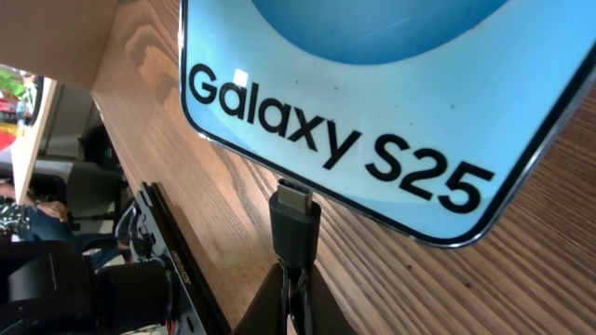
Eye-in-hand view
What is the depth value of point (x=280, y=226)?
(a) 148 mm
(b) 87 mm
(b)
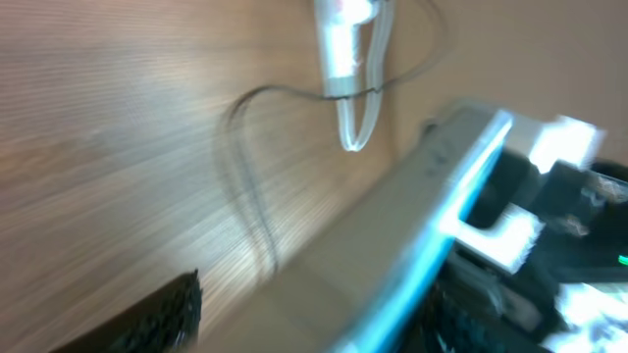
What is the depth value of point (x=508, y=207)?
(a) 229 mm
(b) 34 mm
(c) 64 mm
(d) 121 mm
(d)
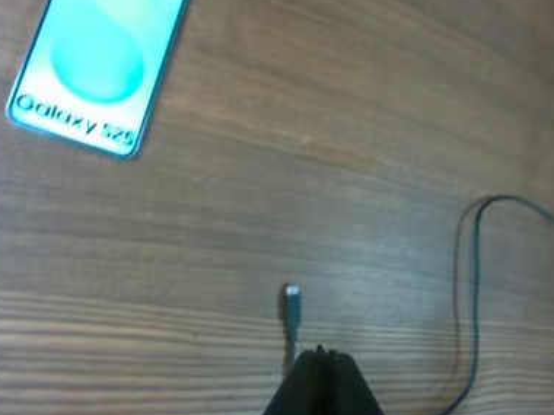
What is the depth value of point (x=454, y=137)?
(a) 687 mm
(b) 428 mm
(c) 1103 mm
(b)
